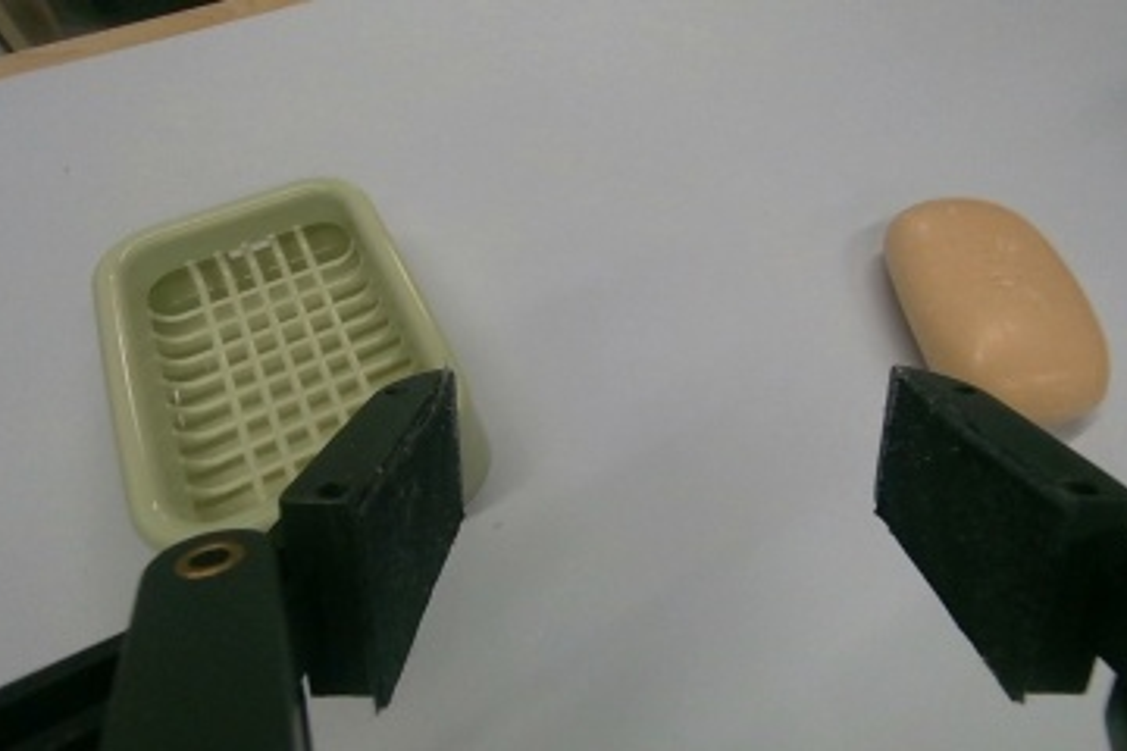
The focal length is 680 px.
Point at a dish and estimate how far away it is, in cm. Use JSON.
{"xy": [273, 355], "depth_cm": 20.2}
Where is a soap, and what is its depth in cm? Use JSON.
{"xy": [1000, 311], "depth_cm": 20.4}
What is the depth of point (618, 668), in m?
0.167
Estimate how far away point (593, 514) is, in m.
0.190
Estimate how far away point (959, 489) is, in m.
0.081
